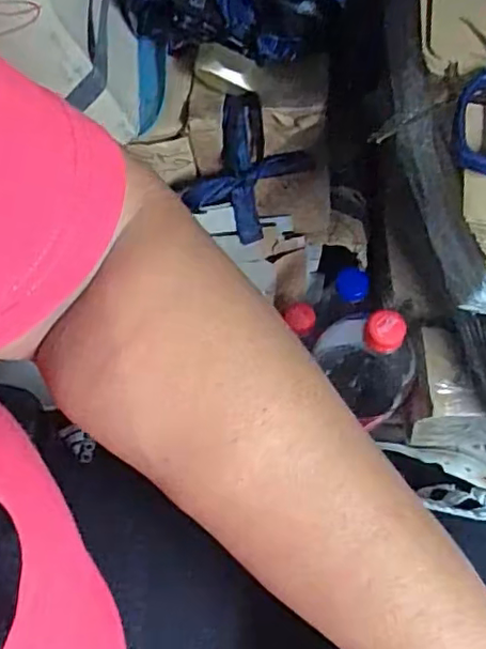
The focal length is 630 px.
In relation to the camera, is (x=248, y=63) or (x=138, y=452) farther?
(x=248, y=63)

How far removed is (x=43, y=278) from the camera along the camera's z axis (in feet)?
0.653

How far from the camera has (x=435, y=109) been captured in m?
0.359

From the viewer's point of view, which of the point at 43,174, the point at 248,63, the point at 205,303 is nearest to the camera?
the point at 43,174

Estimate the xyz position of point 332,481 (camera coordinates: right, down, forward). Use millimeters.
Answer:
(29, 50, 201)

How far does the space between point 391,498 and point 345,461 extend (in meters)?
0.019

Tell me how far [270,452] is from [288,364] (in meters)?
0.031

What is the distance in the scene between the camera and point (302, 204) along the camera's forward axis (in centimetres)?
56.5

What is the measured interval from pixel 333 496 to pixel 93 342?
9.4cm

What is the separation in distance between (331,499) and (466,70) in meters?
0.282

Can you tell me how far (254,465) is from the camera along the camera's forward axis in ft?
0.659

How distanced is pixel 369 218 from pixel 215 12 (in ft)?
0.799

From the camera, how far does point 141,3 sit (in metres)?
0.475

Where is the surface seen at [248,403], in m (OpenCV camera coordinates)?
(0.002, 0.025, 0.202)

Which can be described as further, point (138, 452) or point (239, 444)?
point (138, 452)

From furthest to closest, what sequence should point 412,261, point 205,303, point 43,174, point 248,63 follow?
point 412,261
point 248,63
point 205,303
point 43,174

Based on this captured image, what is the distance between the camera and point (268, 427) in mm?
201

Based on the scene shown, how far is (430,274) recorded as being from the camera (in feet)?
1.889

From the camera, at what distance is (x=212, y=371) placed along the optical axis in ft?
0.670

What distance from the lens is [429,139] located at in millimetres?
361

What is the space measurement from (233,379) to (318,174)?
14.10 inches

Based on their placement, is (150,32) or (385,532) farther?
(150,32)

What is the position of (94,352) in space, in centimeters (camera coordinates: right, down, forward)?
(-5.0, 0.9, 21.2)
